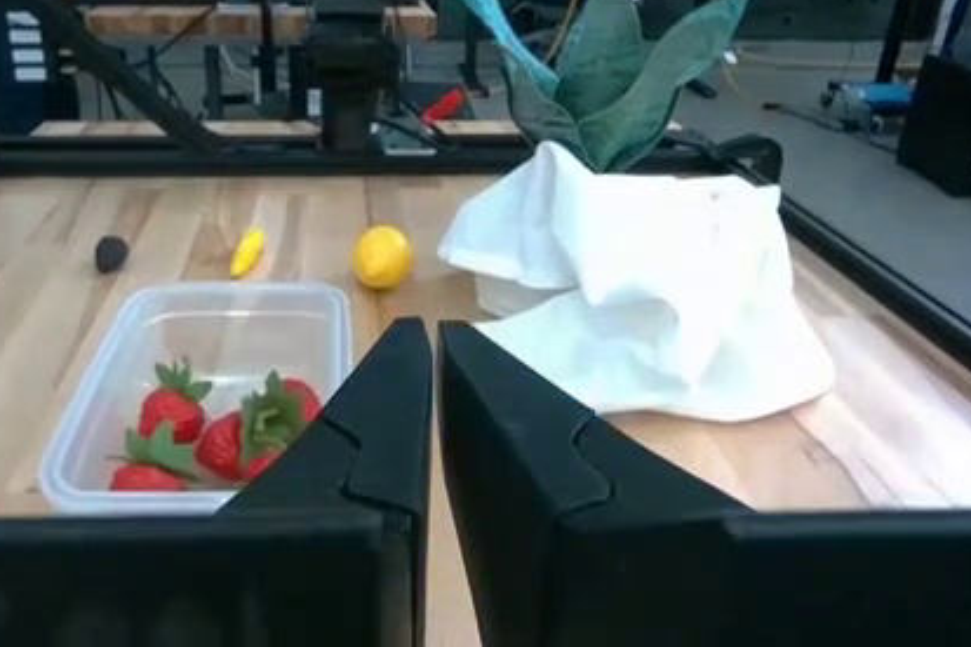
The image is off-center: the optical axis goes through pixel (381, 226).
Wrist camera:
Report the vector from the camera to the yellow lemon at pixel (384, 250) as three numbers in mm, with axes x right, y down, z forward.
(4, 19, 518)
